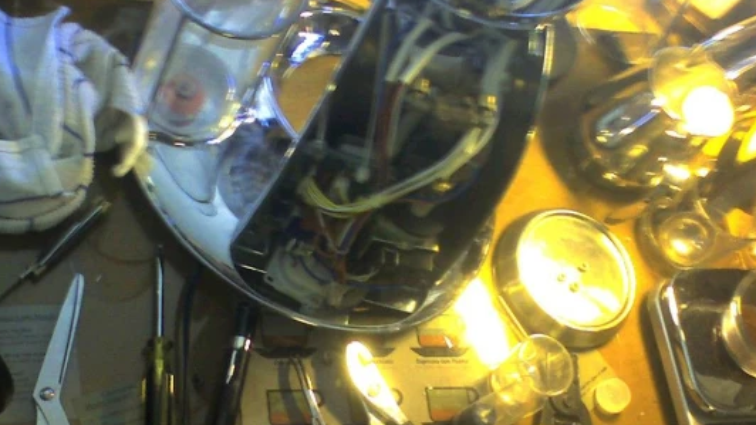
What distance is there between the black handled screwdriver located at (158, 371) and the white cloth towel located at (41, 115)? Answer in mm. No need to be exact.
~204 millimetres.
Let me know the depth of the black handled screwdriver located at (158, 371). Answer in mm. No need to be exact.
~967 millimetres.
